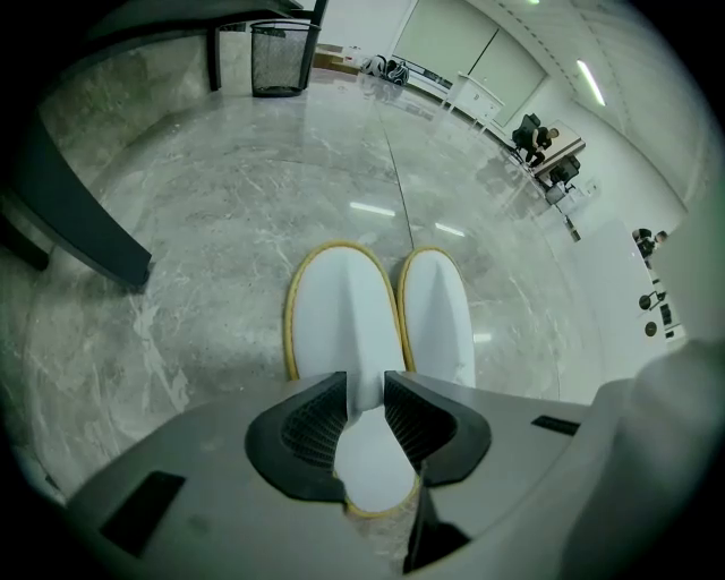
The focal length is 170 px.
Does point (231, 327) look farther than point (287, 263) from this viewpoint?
No

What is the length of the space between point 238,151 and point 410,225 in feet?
1.106

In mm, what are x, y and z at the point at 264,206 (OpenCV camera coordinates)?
(-131, -106, 189)

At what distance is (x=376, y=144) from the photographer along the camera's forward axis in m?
0.341

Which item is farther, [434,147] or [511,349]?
[434,147]

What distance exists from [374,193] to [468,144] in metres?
1.055

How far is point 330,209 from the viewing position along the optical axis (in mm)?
218

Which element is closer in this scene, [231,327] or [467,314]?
[231,327]

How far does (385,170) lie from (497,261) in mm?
296

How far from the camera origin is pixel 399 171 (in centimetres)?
31.3

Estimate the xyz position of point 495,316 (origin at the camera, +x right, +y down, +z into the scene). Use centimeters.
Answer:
(21.2, 4.6, 23.9)

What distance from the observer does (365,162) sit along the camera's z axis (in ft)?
0.951

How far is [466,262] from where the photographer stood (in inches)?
10.35

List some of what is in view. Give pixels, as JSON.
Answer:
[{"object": "wire waste basket", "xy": [281, 57]}]

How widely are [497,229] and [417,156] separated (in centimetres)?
28.5

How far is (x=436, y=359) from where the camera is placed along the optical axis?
0.546 feet

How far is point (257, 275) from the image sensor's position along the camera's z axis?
0.516 feet

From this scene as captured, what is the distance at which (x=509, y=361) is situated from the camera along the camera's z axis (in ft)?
0.707
